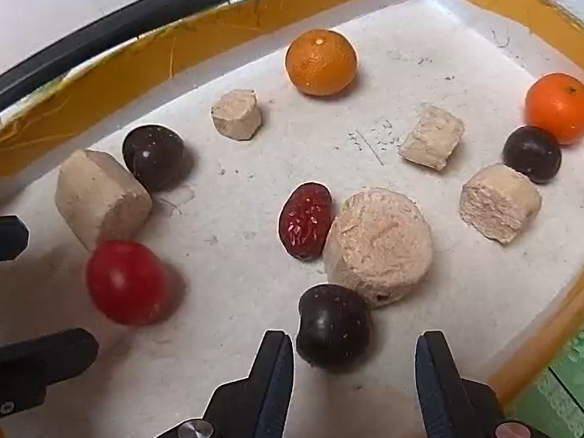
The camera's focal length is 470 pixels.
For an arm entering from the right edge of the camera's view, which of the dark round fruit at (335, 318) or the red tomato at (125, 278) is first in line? the dark round fruit
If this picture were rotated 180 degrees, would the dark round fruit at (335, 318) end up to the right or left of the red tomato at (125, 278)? left
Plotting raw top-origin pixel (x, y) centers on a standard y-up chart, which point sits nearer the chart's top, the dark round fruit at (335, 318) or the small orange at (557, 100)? the dark round fruit
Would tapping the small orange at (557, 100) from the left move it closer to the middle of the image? no
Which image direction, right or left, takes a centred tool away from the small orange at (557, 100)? left
